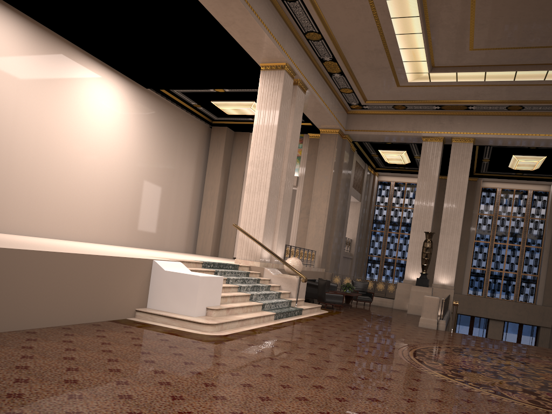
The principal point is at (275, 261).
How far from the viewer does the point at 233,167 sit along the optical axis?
2017cm

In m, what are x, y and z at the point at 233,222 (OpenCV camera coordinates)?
(-1.81, -1.65, 20.05)

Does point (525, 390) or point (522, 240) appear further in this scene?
point (522, 240)

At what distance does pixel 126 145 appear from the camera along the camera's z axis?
15.5 meters

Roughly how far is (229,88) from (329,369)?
11557 millimetres

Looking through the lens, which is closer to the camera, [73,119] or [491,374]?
[491,374]

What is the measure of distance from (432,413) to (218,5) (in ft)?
29.9

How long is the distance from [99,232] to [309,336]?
30.4 ft

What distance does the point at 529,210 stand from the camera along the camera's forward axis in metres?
22.5

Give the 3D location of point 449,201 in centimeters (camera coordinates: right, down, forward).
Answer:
(618, -213, 1694)

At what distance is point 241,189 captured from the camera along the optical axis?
65.6 ft

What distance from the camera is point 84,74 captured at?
44.3ft

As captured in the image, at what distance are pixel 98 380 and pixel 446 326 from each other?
10.9 m

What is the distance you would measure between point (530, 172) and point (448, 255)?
25.2 feet

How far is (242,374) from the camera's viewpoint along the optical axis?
4982 mm

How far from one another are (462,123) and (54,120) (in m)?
13.2

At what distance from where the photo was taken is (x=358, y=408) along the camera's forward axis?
4.30 metres

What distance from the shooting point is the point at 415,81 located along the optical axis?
1484 centimetres

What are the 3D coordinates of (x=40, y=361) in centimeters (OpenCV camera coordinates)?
(-222, 94, 447)

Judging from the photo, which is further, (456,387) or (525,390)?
(525,390)

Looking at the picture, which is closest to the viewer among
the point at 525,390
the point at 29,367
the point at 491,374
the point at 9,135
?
the point at 29,367

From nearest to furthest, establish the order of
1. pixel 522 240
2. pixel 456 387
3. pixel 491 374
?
1. pixel 456 387
2. pixel 491 374
3. pixel 522 240

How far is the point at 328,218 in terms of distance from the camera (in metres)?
18.0
